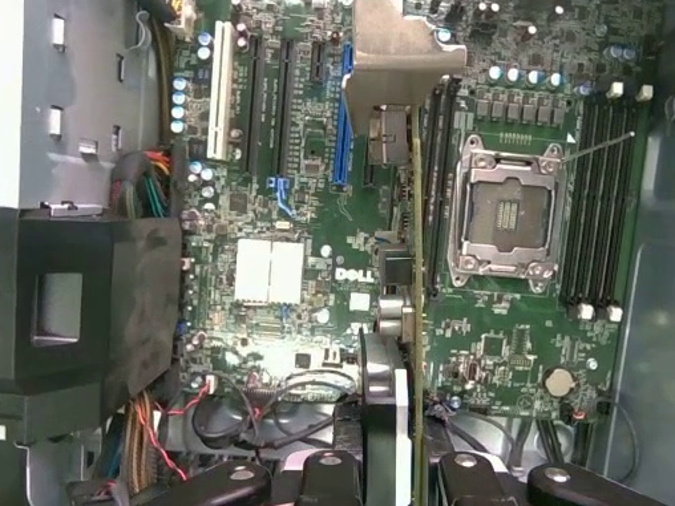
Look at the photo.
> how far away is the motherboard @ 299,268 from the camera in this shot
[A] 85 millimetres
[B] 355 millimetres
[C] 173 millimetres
B
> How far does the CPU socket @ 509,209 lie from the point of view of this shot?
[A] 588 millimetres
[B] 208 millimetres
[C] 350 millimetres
C
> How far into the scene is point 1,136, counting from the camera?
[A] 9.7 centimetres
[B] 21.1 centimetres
B
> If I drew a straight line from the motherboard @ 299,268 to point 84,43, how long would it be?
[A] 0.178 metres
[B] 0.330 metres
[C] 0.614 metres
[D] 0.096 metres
A
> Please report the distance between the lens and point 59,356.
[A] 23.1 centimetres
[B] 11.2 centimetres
A
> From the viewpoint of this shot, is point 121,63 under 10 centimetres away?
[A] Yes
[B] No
B
